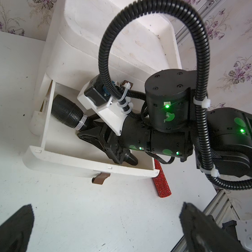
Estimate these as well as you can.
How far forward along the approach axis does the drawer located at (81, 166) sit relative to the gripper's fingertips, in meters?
about 0.116m
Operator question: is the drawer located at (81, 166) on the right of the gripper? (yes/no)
no
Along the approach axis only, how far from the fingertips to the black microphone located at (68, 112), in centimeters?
about 20.8cm
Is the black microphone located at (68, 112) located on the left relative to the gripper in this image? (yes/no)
yes
